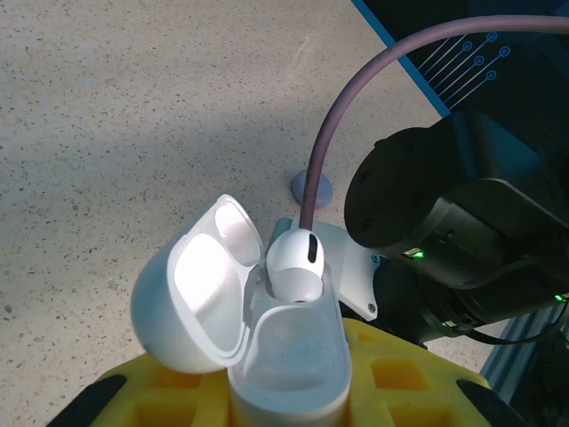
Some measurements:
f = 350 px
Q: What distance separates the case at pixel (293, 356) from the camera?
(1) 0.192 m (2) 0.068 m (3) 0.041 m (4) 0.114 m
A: (2)
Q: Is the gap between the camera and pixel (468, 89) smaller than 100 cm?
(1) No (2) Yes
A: (2)
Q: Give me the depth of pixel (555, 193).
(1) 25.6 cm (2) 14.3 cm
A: (2)
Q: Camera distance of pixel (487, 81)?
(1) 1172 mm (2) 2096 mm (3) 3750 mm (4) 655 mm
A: (4)
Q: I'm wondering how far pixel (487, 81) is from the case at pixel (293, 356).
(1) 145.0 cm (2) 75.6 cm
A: (2)
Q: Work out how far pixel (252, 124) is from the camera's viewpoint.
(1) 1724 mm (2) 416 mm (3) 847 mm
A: (2)
